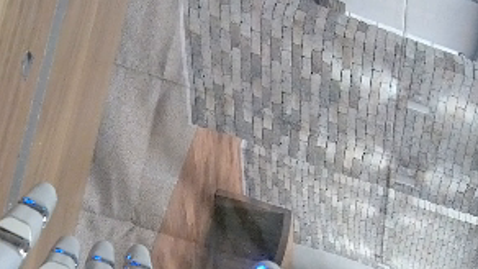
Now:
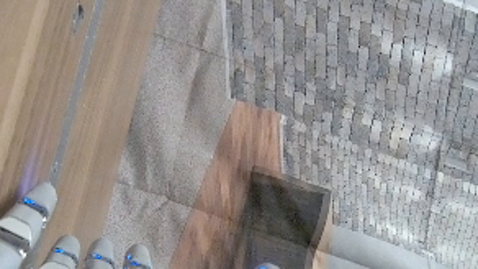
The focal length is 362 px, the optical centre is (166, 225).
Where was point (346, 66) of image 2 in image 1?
[300, 92]
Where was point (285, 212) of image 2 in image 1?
[249, 233]
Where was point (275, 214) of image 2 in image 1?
[239, 235]
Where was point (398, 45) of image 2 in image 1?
[347, 71]
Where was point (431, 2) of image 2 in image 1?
[375, 31]
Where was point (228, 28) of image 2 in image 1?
[187, 58]
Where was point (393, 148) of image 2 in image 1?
[347, 168]
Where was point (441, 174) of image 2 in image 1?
[392, 191]
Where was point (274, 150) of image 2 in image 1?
[235, 173]
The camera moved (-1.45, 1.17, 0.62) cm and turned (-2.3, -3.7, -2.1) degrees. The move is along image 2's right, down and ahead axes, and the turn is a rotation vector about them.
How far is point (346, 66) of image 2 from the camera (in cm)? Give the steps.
In image 1: (300, 92)
Lens distortion: small, but non-square pixels can throw off triangulation
Depth by eye ≈ 58.2 cm
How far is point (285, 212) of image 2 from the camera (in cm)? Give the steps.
In image 1: (249, 233)
Lens distortion: small
Without the rotation = (249, 233) rotated by (2.3, 3.7, 2.1) degrees = (274, 222)
Shift in x = 274 − 285 = -11 px
Pixels from centre = 274 − 166 = 108 px
Depth = (focal length × move right − pixels from centre × move ahead) / shift = (362 × (-1.45) − 108 × 0.62) / (-11) = (-524.9 − 66.96) / (-11) = -591.86 / (-11) = 53.8 cm
